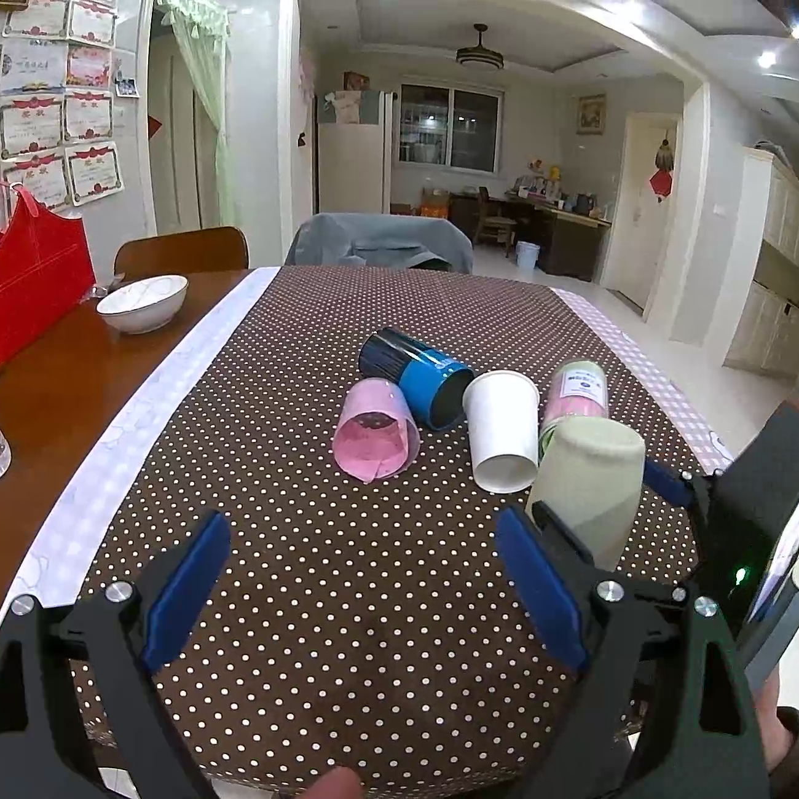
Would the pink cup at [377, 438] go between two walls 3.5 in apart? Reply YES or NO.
YES

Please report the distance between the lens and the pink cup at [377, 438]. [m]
I'd say 0.295 m.

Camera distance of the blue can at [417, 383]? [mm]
Maybe 334 mm.

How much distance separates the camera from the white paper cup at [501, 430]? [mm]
281 mm from the camera.

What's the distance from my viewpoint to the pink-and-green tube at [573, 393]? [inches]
Depth: 12.0 in.

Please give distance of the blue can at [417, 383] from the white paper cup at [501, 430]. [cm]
It's about 8.9 cm.

